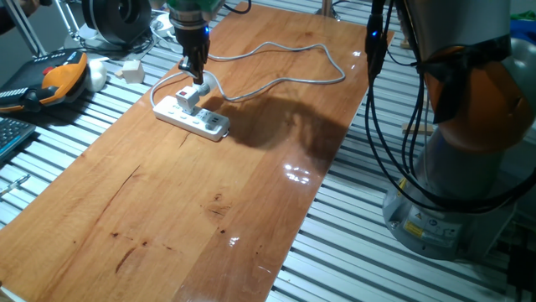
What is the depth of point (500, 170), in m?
0.653
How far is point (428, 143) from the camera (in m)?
0.699
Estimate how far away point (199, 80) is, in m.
0.953
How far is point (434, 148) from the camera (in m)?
0.687
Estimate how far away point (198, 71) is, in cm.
92.7
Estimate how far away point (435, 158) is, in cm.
68.0
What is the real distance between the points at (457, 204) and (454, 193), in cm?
2.5
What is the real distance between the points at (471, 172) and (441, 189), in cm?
5.4
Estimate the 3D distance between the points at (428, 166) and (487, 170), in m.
0.093
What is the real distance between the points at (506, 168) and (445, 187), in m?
0.107
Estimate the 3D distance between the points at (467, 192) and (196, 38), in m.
0.617
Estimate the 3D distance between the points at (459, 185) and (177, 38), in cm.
64.4
